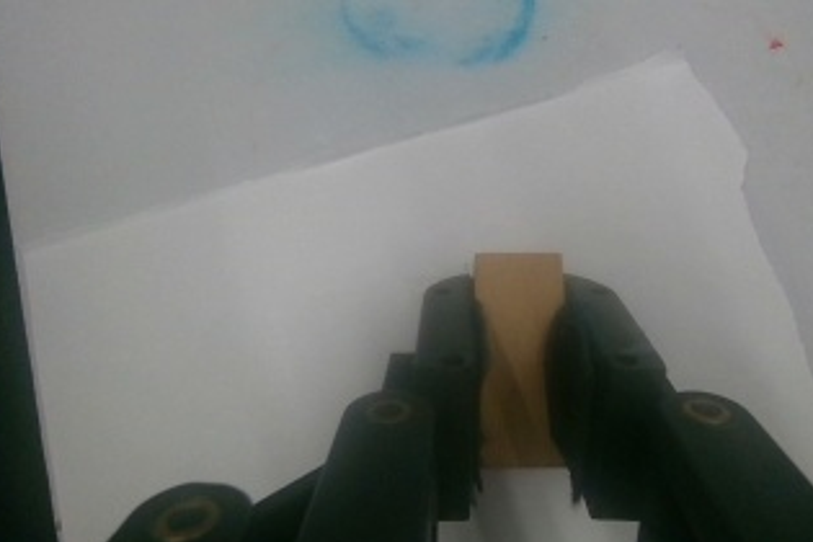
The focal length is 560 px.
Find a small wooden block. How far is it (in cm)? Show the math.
Position in the image: (517, 352)
Edge pixels: (518, 254), (518, 465)
Size in the image = 465 − 254 = 211 px
Actual size ≈ 3.5 cm
Distance from the camera = focal length × actual size ÷ size in the image = 560 × 3.5 ÷ 211 = 9.3 cm
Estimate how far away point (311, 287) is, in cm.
11.6
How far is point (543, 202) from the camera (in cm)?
12.4
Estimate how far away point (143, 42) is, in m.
0.132
